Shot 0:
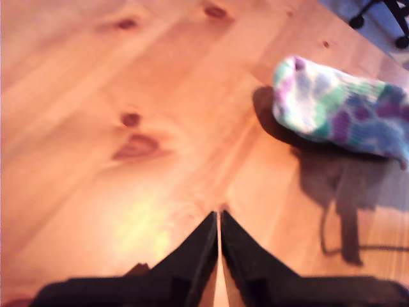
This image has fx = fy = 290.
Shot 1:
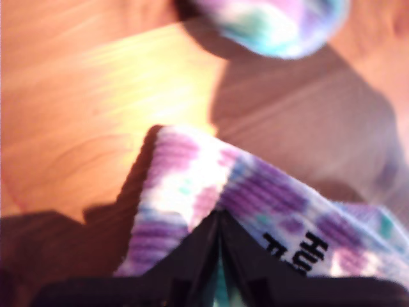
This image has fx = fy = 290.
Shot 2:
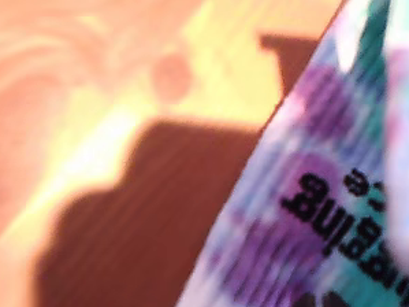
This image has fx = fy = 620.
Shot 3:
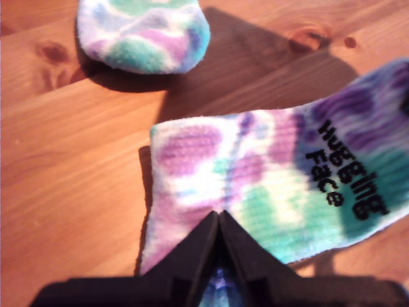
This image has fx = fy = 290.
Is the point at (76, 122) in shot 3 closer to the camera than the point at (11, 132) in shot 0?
yep
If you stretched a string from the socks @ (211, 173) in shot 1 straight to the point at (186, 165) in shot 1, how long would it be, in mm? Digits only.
11
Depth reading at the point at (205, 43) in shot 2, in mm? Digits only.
177
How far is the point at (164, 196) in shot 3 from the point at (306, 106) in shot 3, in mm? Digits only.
91
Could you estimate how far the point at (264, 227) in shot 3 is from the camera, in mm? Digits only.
131
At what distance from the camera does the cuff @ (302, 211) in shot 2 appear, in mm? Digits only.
166
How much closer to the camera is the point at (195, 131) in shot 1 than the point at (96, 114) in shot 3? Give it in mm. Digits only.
42
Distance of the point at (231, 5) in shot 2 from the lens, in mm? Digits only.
181
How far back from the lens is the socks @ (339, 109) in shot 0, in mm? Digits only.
288
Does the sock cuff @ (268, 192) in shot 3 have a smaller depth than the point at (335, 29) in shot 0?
yep
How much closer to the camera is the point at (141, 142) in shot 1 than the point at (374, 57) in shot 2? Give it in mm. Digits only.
61
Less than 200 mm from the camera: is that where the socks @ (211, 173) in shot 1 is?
yep
